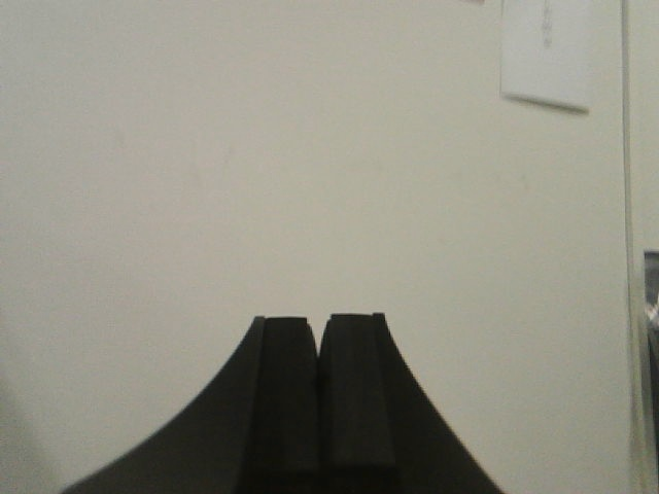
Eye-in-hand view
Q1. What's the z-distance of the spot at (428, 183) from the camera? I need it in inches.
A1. 36.4 inches

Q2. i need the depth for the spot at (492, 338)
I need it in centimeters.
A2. 91.6 centimeters

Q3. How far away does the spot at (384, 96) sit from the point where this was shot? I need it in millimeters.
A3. 924 millimeters

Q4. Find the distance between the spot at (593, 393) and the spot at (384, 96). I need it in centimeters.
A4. 67.4 centimeters

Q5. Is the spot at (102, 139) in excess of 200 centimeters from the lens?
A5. no

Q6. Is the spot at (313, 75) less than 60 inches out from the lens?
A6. yes

